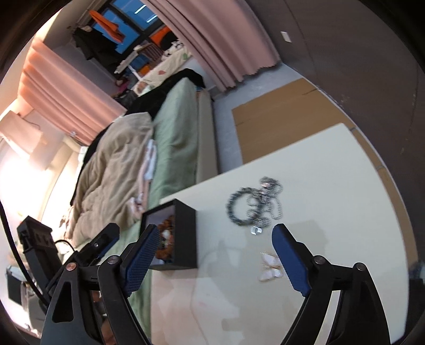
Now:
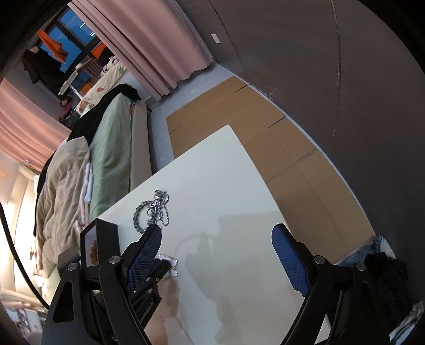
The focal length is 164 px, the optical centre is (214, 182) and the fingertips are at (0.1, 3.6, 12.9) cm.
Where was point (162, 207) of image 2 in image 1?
[272, 197]
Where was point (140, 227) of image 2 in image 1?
[236, 217]
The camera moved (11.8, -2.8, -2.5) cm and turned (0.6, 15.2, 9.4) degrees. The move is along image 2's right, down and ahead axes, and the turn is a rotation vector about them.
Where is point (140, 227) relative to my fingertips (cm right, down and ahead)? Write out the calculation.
In image 1: (236, 217)
Lens distortion: too large to triangulate
Depth ~ 28.4 cm
Right of the camera ~ -14.2 cm
Down from the camera ~ 8.6 cm
From the fingertips = (right, down, depth) - fingertips = (-14.2, 8.6, 28.4) - (0.1, 3.6, 12.9) = (-14.3, 5.0, 15.5) cm
Between the fingers? no
